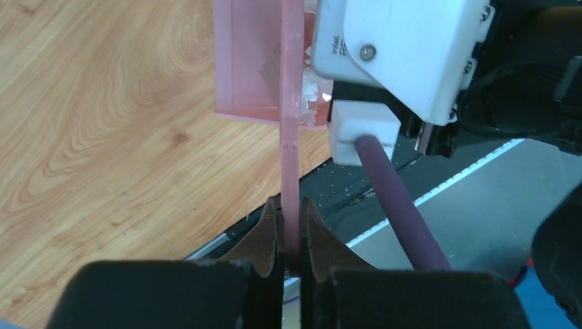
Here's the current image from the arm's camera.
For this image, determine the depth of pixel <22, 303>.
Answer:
36.0cm
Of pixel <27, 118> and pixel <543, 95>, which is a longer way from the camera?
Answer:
Pixel <27, 118>
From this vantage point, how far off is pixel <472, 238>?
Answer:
42.1cm
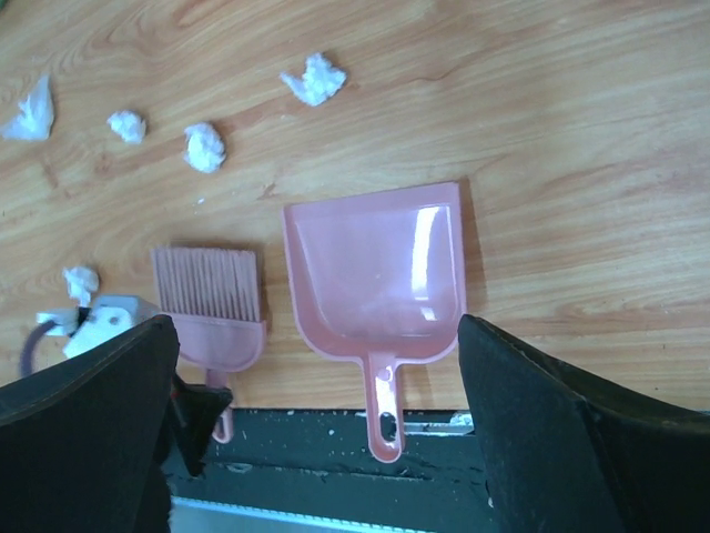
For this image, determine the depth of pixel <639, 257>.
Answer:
30.9cm
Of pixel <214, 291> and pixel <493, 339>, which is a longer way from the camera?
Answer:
Pixel <214, 291>
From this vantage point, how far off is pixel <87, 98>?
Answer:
44.4cm
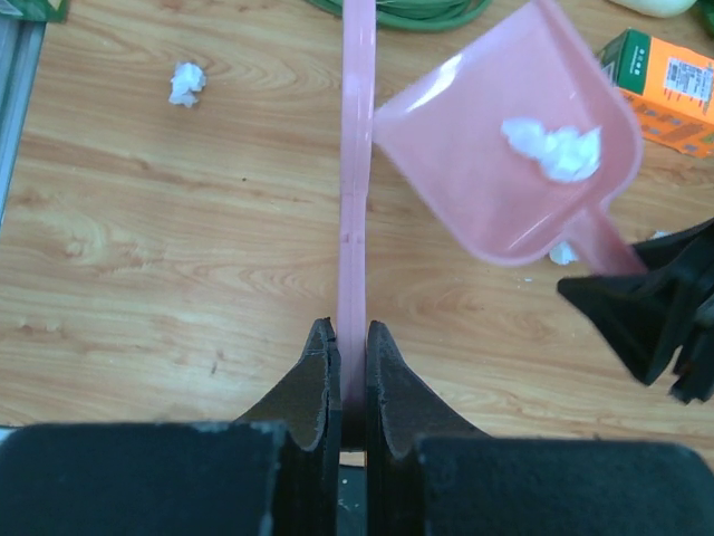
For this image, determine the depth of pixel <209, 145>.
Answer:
47.7cm
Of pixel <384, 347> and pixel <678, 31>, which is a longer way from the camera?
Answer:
Pixel <678, 31>
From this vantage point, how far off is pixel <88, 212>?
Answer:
45.4cm
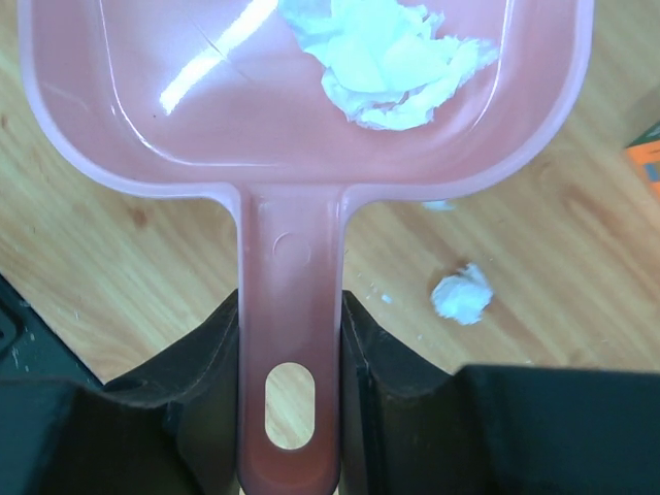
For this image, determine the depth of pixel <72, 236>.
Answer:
32.8cm
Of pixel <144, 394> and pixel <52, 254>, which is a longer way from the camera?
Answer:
Pixel <52, 254>
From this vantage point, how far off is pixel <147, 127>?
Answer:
12.8cm
